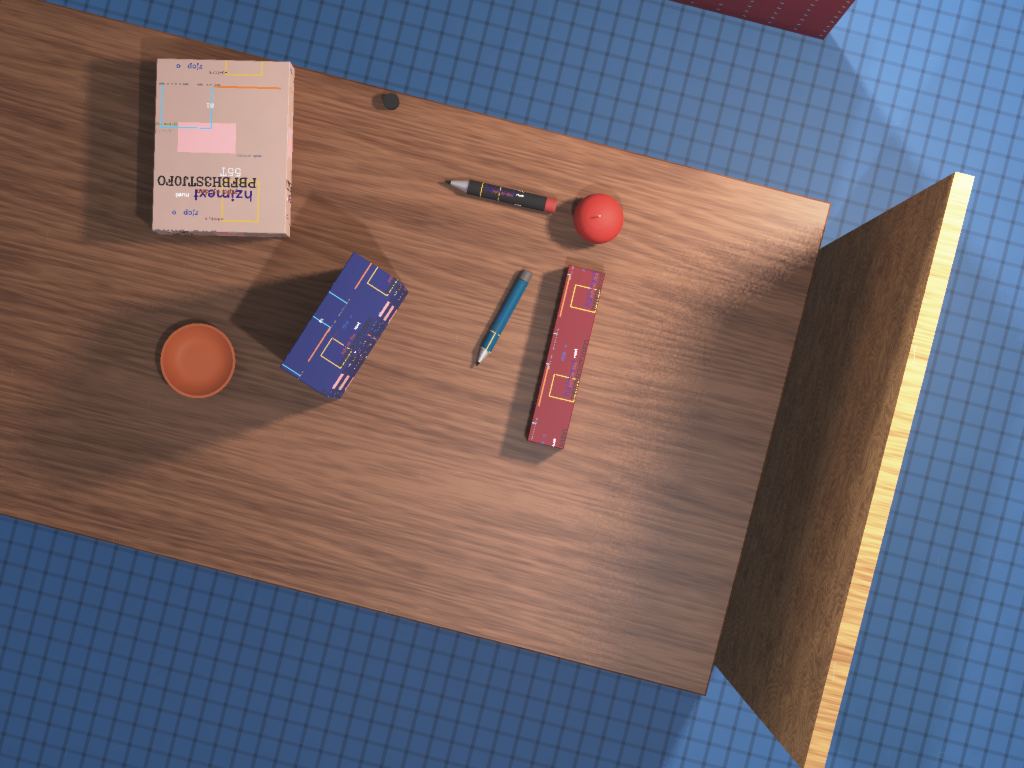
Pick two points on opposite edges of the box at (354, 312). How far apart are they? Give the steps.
Physical span ≈ 15.2 cm
Edges: (308, 385), (382, 270)
Span in the image = √((382 - 308)² + (385 - 270)²) = 137 px
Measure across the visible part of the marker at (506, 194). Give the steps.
Physical span ≈ 13.5 cm
Edges: (445, 181), (555, 206)
Span in the image = √((555 - 445)² + (206 - 181)²) = 113 px
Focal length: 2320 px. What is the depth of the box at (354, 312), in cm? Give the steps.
Distance = focal length × physical span / span in the image = 2320 × 15.2 / 137 = 257.4 cm
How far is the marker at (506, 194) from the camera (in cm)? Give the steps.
Distance = focal length × physical span / span in the image = 2320 × 13.5 / 113 = 277.2 cm
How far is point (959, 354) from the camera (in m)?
3.56
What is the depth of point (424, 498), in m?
2.78
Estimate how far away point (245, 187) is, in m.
2.73
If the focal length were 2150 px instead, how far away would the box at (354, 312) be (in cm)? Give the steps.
Distance = focal length × physical span / span in the image = 2150 × 15.2 / 137 = 238.5 cm
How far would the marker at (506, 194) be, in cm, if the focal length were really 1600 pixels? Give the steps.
Distance = focal length × physical span / span in the image = 1600 × 13.5 / 113 = 191.2 cm
